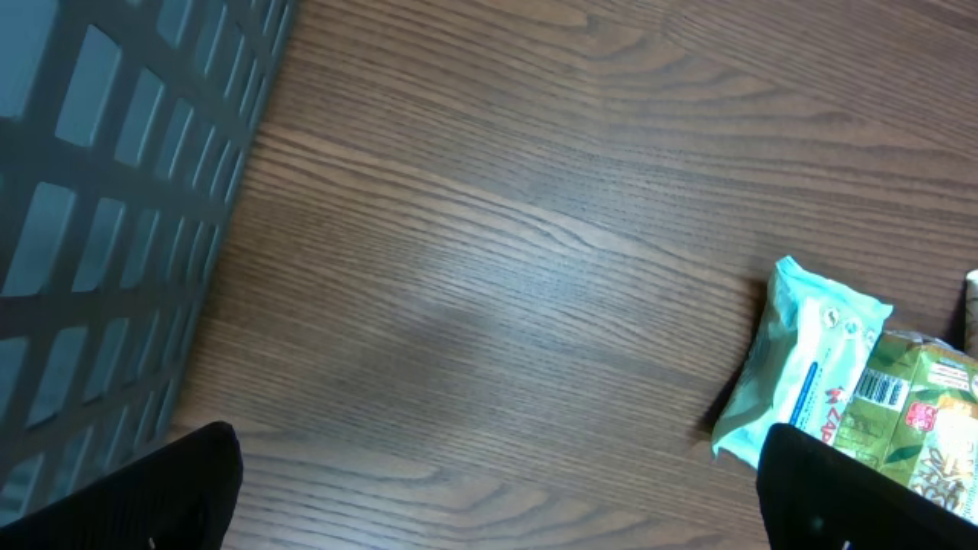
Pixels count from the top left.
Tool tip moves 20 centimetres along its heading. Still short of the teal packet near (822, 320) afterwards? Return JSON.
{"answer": false}

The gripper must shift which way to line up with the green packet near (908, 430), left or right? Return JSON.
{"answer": "right"}

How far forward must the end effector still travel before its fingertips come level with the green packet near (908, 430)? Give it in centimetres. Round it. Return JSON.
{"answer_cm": 15}

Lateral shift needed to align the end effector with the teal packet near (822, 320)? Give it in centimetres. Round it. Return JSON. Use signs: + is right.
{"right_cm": 19}

